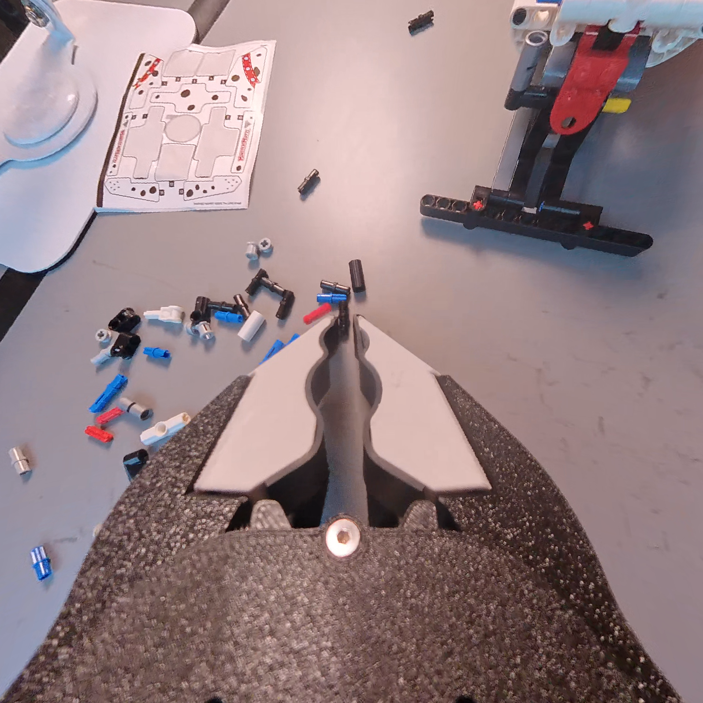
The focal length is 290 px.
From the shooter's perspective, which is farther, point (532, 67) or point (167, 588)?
point (532, 67)

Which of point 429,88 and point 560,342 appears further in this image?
point 429,88

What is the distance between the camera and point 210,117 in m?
0.198

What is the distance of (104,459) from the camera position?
15.9 cm

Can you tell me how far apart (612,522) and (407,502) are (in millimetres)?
111

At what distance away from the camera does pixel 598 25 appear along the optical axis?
0.342ft

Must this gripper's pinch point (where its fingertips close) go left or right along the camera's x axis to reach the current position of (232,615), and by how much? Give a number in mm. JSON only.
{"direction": "left", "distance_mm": 17}

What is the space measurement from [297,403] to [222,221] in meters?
0.149

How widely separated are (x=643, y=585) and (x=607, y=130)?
213 mm

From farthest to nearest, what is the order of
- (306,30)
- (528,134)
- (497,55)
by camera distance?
1. (306,30)
2. (497,55)
3. (528,134)

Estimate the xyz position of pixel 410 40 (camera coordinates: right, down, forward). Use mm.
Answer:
(38, -200, 189)

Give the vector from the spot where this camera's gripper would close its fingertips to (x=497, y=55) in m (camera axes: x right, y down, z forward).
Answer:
(0.087, -0.163, 0.024)

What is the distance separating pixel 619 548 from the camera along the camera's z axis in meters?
0.118

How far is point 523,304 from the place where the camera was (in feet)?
0.473

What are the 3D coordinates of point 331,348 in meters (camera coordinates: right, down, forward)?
(-0.008, -0.001, 0.111)

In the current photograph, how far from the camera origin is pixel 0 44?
4.448 ft

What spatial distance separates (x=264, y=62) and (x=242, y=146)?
6.8 cm

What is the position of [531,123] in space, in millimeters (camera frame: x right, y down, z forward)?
(89, -113, 147)

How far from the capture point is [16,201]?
0.206m

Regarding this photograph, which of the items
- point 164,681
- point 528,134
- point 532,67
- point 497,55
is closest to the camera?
point 164,681

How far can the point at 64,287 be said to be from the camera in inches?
7.42

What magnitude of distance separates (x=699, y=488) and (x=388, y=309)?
147mm

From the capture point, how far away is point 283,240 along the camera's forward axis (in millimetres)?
173

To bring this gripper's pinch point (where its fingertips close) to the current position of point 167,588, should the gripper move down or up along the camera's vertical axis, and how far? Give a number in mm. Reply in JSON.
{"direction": "down", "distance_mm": 51}

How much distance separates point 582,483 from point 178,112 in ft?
1.035

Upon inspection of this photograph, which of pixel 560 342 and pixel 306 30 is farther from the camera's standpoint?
pixel 306 30

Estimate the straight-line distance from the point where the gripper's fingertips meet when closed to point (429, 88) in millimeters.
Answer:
156
